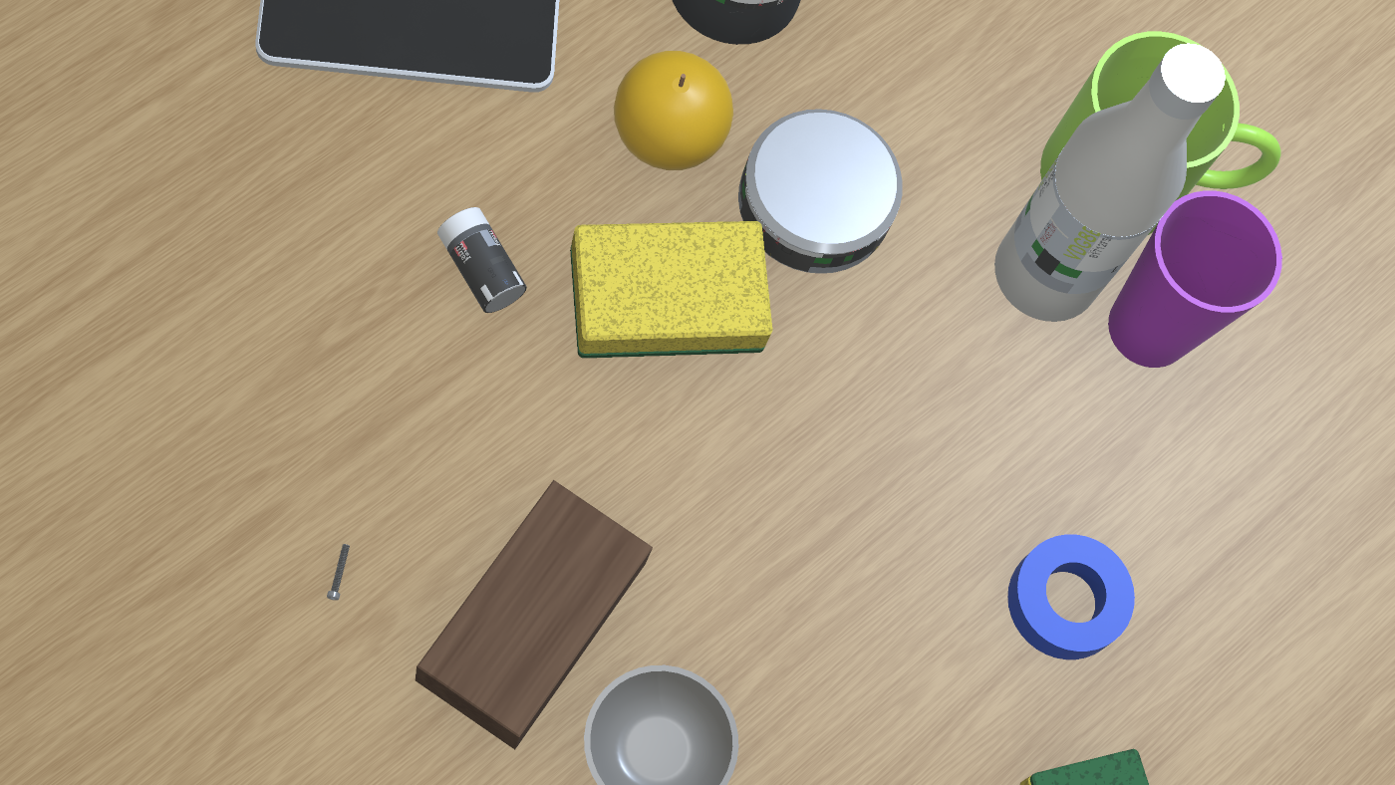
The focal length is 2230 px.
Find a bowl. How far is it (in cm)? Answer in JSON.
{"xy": [661, 730], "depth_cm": 110.5}
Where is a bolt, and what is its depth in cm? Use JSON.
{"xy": [339, 574], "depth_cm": 110.9}
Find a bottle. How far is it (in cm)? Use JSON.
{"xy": [1106, 190], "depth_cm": 107.9}
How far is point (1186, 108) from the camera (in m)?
1.012
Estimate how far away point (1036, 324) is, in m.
1.214
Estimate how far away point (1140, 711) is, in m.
1.148
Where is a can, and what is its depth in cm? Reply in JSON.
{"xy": [820, 190], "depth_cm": 118.4}
